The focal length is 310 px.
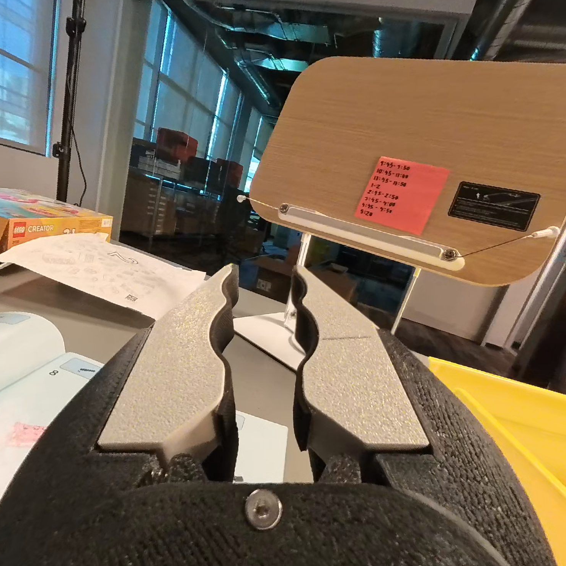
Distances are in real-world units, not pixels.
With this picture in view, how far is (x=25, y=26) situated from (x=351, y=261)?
13.911ft

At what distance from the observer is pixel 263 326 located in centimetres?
43.5

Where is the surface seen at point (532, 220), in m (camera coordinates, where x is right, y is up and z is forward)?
(0.238, 0.059, 0.313)

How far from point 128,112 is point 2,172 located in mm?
1360

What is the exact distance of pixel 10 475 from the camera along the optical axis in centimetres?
14.4

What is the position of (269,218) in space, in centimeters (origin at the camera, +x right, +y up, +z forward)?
(-2.0, 8.4, 41.6)

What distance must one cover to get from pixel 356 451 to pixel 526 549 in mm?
28

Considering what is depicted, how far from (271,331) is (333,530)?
380mm

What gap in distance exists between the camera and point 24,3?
251.5cm

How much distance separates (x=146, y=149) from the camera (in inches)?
141.06

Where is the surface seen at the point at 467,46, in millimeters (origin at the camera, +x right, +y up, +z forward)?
(1567, 2011, 2830)

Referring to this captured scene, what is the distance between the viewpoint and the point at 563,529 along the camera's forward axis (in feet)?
0.33

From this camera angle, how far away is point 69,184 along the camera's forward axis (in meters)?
3.15

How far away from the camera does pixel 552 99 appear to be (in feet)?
1.08

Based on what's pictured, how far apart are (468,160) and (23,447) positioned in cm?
44.5

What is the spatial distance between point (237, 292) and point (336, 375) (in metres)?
0.06

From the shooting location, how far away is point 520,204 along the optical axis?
31.9 centimetres

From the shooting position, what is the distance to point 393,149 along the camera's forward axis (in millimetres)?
375
